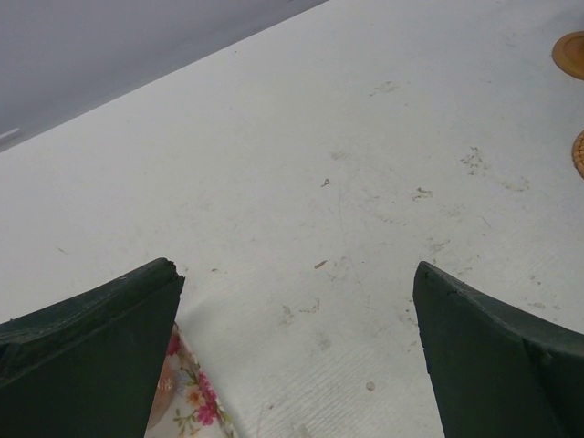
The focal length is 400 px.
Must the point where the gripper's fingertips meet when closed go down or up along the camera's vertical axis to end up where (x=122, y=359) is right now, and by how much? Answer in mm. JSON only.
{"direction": "down", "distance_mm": 19}

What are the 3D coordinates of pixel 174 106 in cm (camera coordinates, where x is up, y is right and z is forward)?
(14.0, -14.5, 49.8)

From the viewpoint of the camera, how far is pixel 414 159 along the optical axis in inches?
16.01

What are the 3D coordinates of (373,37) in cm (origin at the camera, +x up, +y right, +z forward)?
(24.3, 11.0, 52.7)

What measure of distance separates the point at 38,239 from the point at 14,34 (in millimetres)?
243

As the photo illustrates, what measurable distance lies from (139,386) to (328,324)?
8.81 inches

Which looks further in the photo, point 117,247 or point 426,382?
point 117,247

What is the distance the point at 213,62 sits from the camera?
0.537m

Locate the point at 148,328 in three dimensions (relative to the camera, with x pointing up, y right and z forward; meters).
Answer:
(-0.034, -0.044, 0.123)

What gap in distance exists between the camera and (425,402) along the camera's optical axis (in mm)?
282

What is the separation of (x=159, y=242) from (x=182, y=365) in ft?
0.413

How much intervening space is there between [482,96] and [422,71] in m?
0.079

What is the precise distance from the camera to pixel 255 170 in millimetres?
425

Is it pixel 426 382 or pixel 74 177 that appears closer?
pixel 426 382

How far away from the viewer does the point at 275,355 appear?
12.44 inches

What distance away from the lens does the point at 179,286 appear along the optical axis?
0.502 feet

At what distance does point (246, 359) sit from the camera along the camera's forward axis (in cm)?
31.7

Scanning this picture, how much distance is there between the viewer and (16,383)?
6.9cm

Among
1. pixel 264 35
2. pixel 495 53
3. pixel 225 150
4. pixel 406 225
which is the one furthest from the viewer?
pixel 264 35

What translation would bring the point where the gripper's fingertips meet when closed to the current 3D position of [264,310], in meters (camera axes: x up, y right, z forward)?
(-0.060, -0.024, 0.188)

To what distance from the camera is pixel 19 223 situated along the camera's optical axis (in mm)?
424

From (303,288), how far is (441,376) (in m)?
0.232

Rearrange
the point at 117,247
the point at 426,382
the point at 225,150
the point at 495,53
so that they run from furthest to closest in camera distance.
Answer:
the point at 495,53
the point at 225,150
the point at 117,247
the point at 426,382

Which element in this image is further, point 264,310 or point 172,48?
point 172,48

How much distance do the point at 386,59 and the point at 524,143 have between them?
0.200 m

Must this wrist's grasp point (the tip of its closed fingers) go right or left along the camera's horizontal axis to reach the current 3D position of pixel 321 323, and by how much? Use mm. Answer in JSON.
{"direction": "right", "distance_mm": 24}

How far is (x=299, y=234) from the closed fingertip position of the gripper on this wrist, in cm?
22.5
